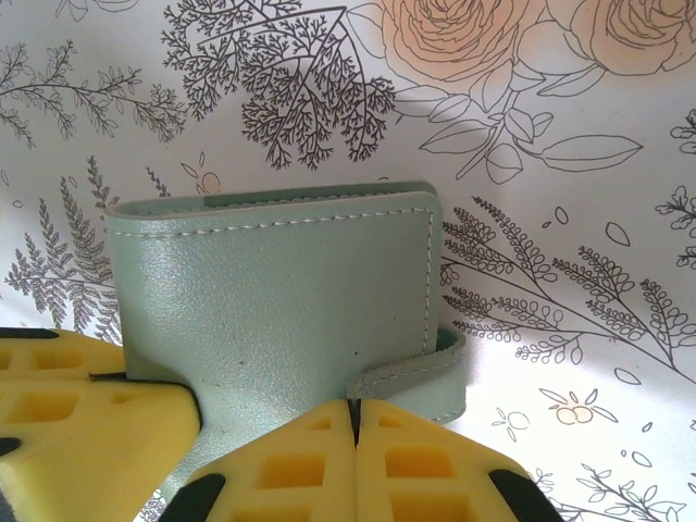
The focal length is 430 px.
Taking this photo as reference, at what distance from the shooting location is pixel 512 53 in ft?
0.328

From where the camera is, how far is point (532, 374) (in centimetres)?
11.6

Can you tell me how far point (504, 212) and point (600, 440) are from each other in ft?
0.220

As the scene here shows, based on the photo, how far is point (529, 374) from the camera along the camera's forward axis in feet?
0.381

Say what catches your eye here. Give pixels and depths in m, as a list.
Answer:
- closure strap [414,376]: 0.106 m

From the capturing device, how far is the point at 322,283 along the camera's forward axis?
9.5 centimetres

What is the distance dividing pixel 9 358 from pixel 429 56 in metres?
0.126

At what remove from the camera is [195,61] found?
0.133 meters

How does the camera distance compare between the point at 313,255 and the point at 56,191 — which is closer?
the point at 313,255

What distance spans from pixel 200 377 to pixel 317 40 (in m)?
0.094

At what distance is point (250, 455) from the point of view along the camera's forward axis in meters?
0.068

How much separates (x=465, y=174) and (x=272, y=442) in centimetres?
7.9

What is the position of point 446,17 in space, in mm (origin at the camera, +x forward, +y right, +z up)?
(104, 23, 60)

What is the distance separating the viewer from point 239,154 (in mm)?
135

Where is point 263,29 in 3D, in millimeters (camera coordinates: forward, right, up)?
(122, -25, 67)

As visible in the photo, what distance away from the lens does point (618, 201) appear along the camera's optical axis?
0.099 metres

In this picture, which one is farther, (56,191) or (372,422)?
(56,191)

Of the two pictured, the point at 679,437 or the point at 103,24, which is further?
the point at 103,24
